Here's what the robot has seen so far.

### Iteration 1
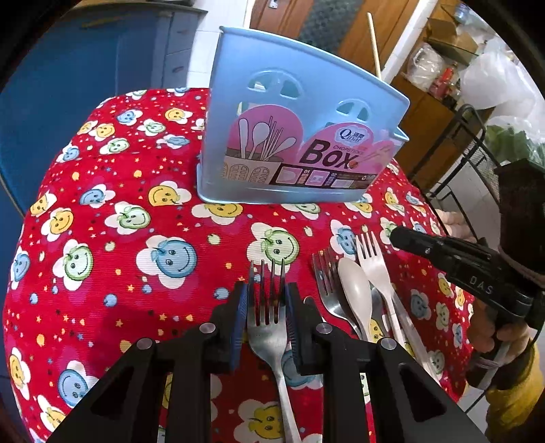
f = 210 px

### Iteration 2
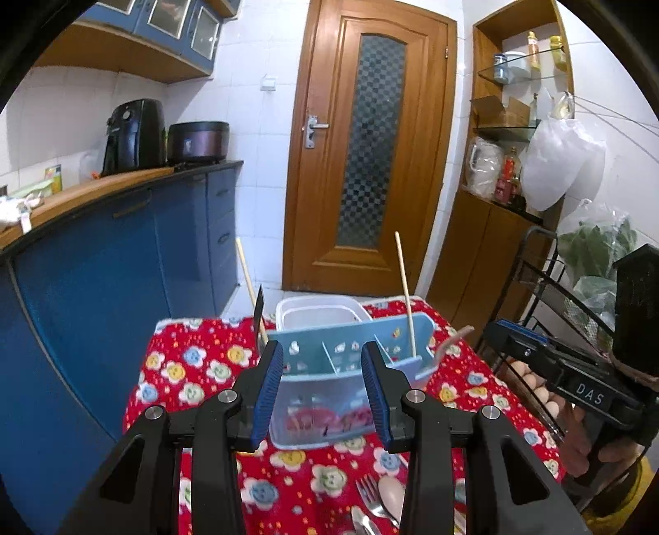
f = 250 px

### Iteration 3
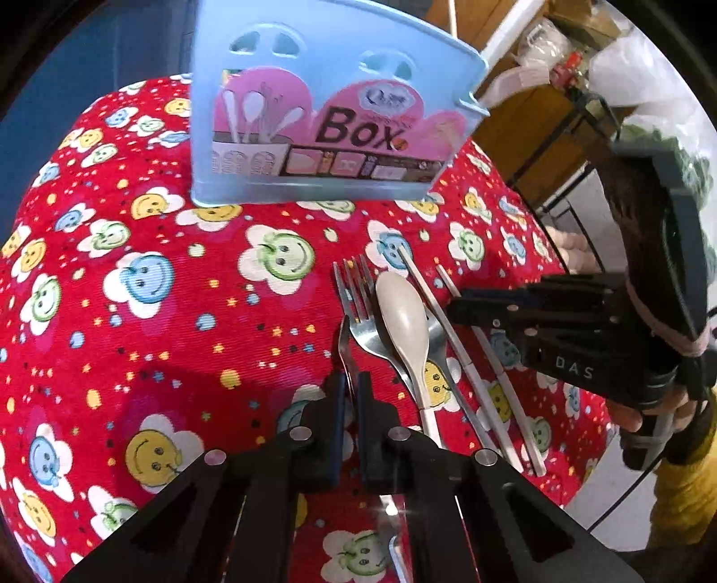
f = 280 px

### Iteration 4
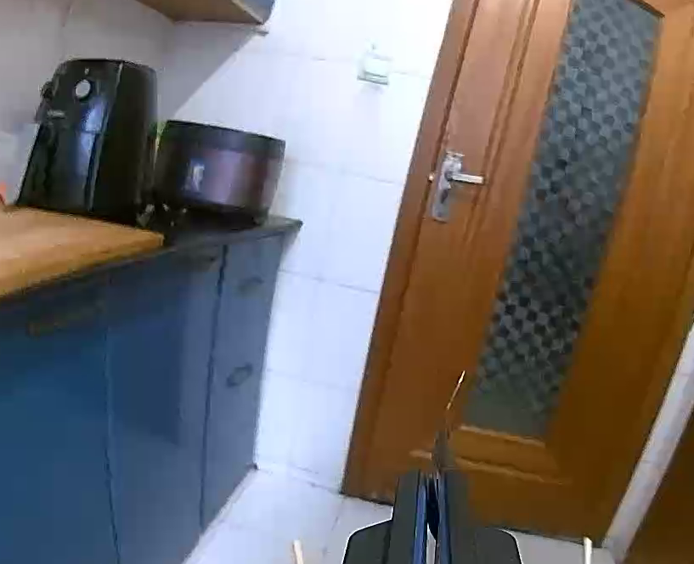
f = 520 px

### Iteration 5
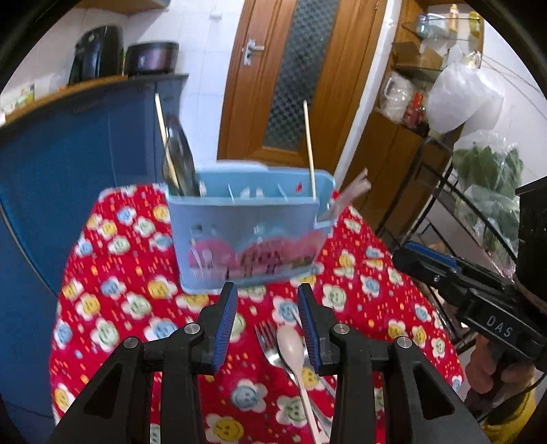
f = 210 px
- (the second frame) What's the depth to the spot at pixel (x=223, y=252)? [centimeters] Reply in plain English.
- The camera is 128.4 cm from the spot at pixel (x=223, y=252).
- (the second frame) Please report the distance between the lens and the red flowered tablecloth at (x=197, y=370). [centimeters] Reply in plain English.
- I'd estimate 33.7 cm.
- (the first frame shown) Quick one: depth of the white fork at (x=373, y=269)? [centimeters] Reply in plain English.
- Approximately 17.3 cm.
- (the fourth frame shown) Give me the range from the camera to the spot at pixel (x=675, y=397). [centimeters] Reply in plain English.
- About 128.3 cm.
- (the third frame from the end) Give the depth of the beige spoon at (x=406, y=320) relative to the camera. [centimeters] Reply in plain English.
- Close to 14.7 cm.
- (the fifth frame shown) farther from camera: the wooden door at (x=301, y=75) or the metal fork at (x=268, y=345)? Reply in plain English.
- It would be the wooden door.
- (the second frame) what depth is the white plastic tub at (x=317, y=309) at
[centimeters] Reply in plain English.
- 40.5 cm or so.
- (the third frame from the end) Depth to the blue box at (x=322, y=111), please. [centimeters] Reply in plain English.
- 11.6 cm from the camera.
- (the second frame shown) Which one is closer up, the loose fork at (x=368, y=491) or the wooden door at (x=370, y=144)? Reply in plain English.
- That's the loose fork.
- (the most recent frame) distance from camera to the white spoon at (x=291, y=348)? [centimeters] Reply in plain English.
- It's roughly 20.9 cm from the lens.
